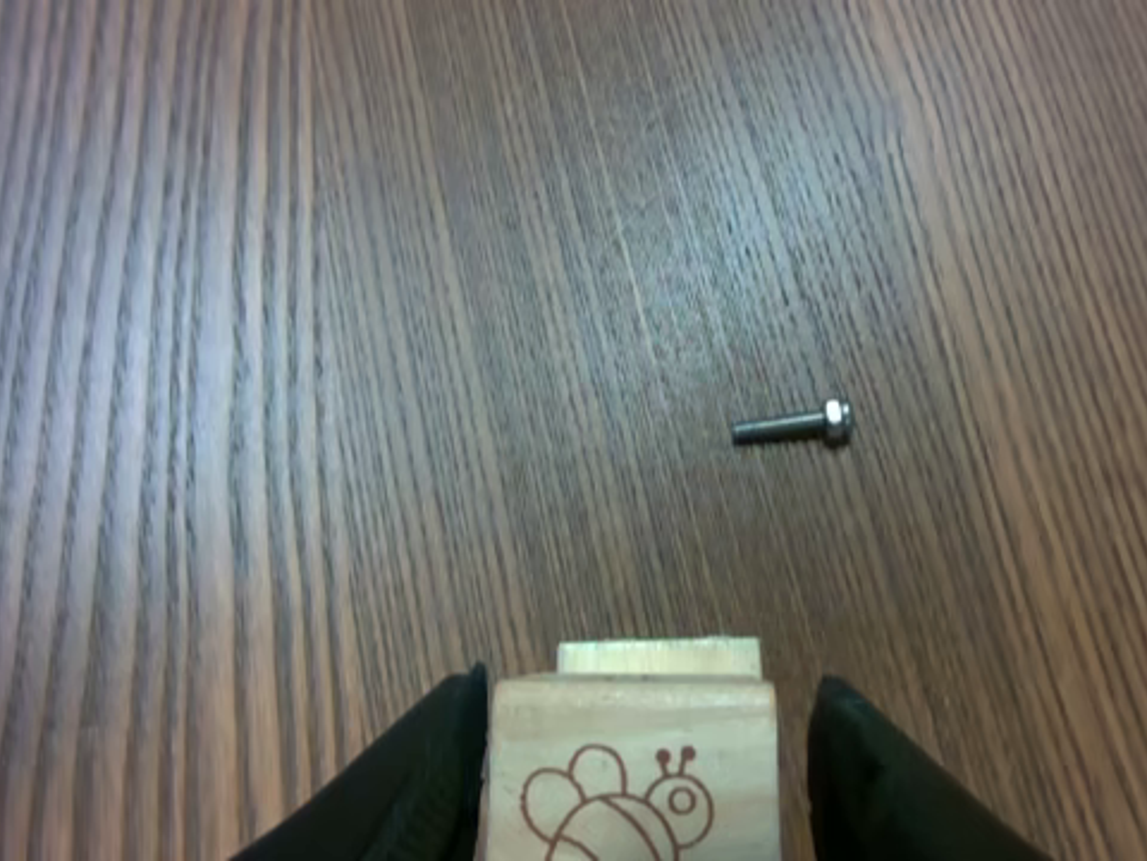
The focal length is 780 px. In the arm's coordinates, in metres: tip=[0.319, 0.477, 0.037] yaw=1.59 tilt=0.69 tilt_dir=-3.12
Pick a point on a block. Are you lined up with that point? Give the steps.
Block: at (632, 754)
Spot straight below the gripper: (645, 712)
Gap right in the picture ≈ -0.001 m
Gap up in the picture ≈ -0.003 m
Picture right, in the arm's axes = (cos(yaw), sin(yaw)) = (cos(1.59), sin(1.59)) = (-0.019, 1.000)
Picture up, in the arm's axes = (-sin(yaw), cos(yaw)) = (-1.000, -0.019)
Move = gap right × picture right + gap up × picture up = -0.001 × (-0.019, 1.000) + (-0.003) × (-1.000, -0.019) = (0.003, -0.001) m
Target = tip + move = (0.319, 0.477) + (0.003, -0.001) = (0.322, 0.476) m
Distance to move = √(0.003² + (-0.001)²) = 0.003 m
Lined up (within 0.02 m)? 0.003 < 0.02, so yes
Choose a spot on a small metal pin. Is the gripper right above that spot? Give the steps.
Small metal pin: at (827, 426)
Spot straight below the gripper: (645, 712)
Gap right in the picture ≈ 0.034 m
Gap up in the picture ≈ 0.047 m
Picture right, in the arm's axes = (cos(yaw), sin(yaw)) = (cos(1.59), sin(1.59)) = (-0.019, 1.000)
Picture up, in the arm's axes = (-sin(yaw), cos(yaw)) = (-1.000, -0.019)
Move = gap right × picture right + gap up × picture up = 0.034 × (-0.019, 1.000) + 0.047 × (-1.000, -0.019) = (-0.048, 0.033) m
Target = tip + move = (0.319, 0.477) + (-0.048, 0.033) = (0.271, 0.510) m
Distance to move = √((-0.048)² + 0.033²) = 0.058 m
Lined up (within 0.02 m)? 0.058 ≥ 0.02, so no
